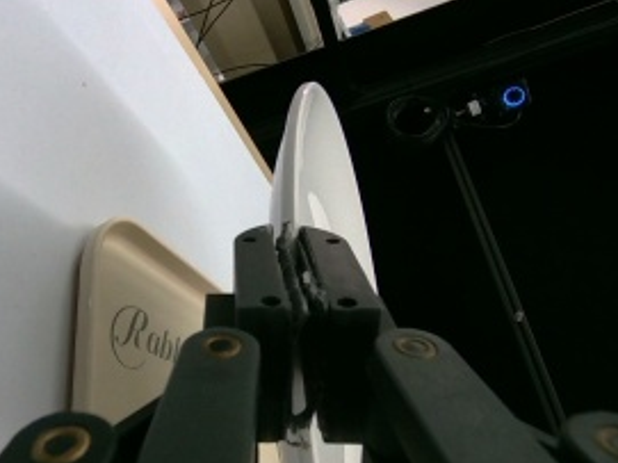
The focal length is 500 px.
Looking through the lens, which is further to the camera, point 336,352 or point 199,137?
point 199,137

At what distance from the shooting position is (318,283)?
0.305 ft

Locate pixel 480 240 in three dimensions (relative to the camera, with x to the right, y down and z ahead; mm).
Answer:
(374, 21, 1155)

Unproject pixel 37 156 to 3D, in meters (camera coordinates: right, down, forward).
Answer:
(-0.114, -0.032, 0.196)

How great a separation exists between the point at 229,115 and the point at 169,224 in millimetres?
250

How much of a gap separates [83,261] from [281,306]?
0.486ft

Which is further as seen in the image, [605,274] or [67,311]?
[605,274]

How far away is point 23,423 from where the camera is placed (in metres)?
0.153

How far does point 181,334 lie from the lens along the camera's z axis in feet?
0.929

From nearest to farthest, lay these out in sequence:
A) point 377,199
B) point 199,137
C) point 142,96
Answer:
point 142,96 → point 199,137 → point 377,199

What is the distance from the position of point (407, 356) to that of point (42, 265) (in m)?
0.161

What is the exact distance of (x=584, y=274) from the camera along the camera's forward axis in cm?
108.4

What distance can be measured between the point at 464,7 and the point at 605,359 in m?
0.827

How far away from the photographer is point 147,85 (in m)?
0.331

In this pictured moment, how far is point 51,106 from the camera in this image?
21.3 cm

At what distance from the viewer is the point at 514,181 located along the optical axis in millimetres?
1200

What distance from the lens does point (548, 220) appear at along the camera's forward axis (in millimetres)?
1146
